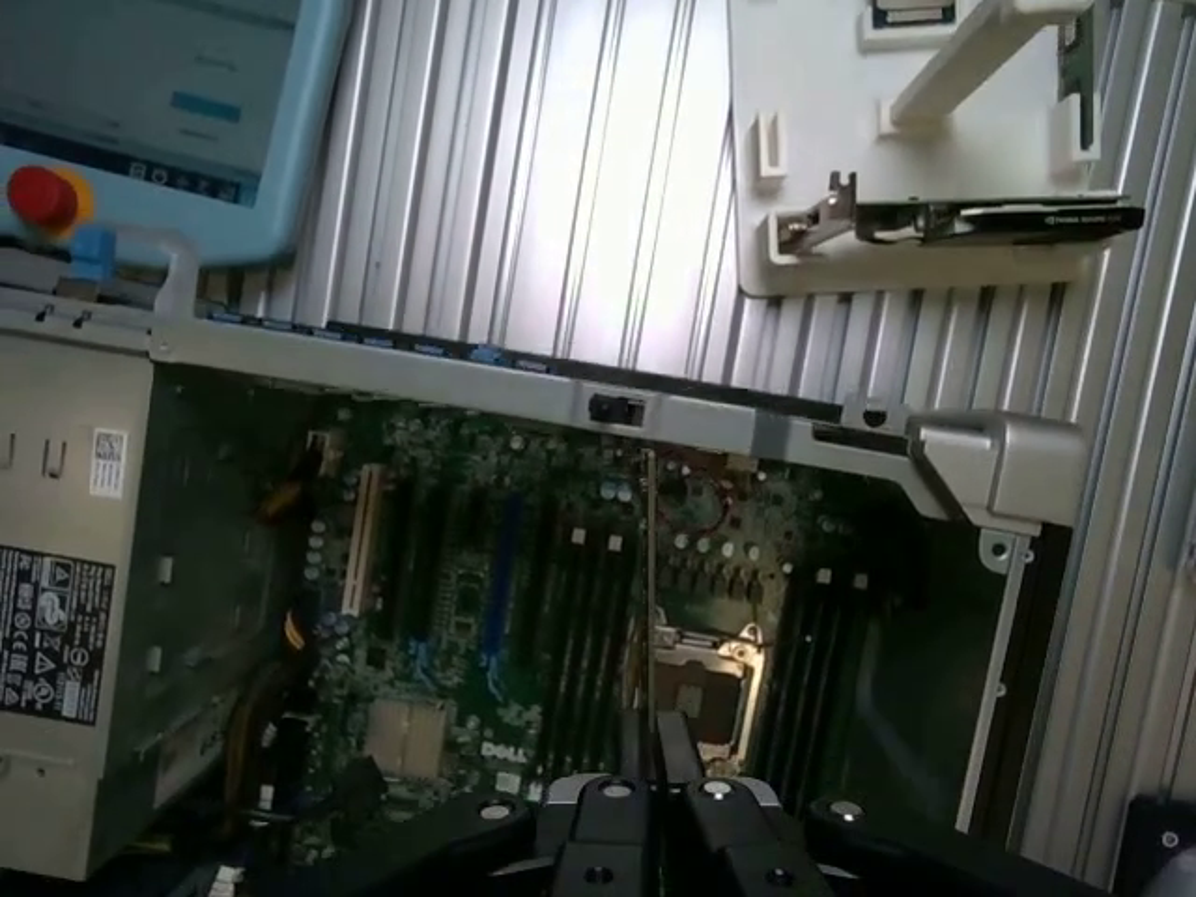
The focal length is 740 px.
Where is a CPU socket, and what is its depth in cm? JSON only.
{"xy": [703, 664], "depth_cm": 42.0}
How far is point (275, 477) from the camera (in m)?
0.39
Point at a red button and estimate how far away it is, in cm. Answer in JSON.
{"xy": [45, 193], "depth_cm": 38.6}
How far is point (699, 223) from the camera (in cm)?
42.6
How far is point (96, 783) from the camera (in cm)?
28.4
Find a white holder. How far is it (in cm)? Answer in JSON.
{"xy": [802, 169], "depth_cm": 41.5}
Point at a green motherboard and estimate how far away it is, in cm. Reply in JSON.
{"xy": [468, 559], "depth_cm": 42.4}
